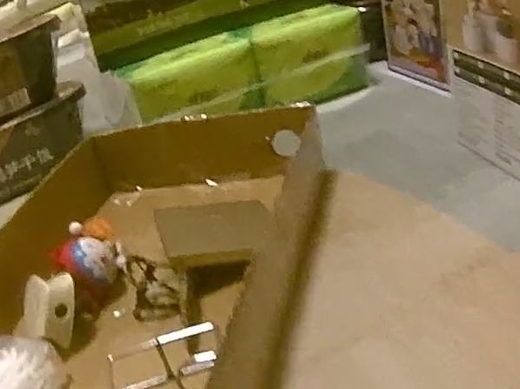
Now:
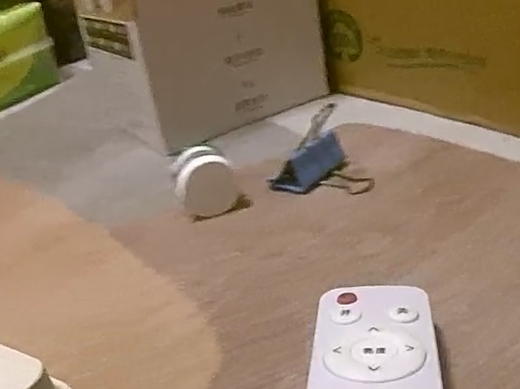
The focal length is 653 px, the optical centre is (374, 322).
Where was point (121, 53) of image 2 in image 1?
[514, 99]
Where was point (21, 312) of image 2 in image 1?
[485, 328]
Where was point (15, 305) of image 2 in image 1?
[473, 319]
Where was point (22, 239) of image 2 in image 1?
[442, 255]
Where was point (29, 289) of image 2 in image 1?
[480, 306]
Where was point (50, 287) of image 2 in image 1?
[502, 308]
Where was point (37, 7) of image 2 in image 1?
[354, 12]
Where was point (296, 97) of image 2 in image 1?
out of view
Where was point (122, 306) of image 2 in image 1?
out of view
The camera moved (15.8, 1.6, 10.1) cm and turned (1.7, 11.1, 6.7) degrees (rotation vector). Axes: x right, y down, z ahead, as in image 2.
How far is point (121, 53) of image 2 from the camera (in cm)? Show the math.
In image 1: (514, 99)
Lens distortion: too large to triangulate
Depth ≈ 37.7 cm
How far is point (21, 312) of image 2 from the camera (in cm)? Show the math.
In image 1: (485, 328)
Lens distortion: too large to triangulate
Depth ≈ 27.4 cm
